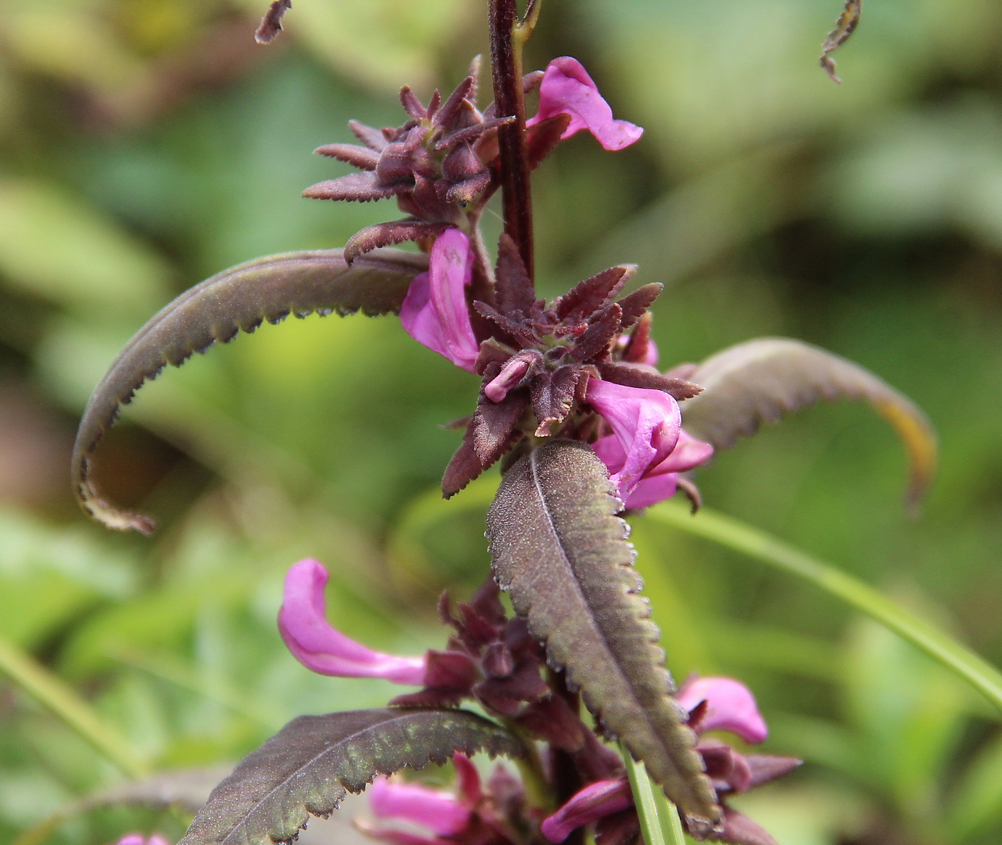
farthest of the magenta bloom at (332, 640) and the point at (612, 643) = magenta bloom at (332, 640)
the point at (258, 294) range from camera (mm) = 136
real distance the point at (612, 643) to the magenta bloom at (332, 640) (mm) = 44
